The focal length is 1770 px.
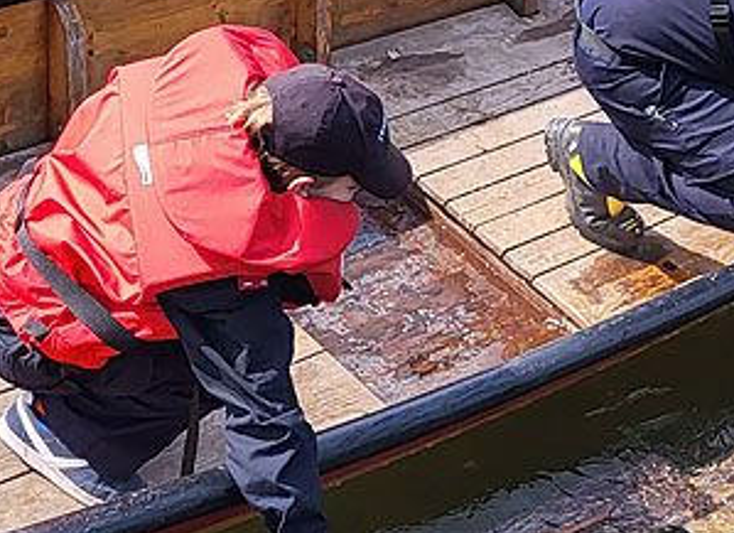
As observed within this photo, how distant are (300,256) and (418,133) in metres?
2.80

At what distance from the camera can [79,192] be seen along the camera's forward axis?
4.34 metres

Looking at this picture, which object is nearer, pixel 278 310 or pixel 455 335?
pixel 278 310

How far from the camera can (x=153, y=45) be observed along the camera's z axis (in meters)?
6.57

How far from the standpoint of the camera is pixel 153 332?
433 centimetres

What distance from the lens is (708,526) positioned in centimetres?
591

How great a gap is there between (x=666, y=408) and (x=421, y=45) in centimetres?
191

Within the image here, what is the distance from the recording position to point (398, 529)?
231 inches

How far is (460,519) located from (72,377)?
176cm

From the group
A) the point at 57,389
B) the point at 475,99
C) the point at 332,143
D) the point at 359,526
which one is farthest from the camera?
the point at 475,99

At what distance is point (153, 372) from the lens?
4.59m

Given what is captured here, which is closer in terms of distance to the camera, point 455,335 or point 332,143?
point 332,143

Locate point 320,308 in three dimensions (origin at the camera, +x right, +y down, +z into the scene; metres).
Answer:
(-0.16, 0.14, 6.03)

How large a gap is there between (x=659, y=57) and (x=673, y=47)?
73 millimetres

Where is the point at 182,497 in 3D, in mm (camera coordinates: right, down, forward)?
(-488, 613, 4733)

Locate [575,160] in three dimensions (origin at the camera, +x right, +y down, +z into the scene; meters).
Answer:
(0.74, -0.38, 6.31)

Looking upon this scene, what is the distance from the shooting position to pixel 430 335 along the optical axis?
19.5ft

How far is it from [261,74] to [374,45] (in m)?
3.03

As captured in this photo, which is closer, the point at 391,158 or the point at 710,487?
the point at 391,158

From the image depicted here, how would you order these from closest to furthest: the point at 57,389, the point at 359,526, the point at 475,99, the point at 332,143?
1. the point at 332,143
2. the point at 57,389
3. the point at 359,526
4. the point at 475,99

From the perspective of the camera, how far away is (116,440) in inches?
191

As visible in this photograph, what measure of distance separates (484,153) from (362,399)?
159 centimetres

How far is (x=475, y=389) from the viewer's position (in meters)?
5.24
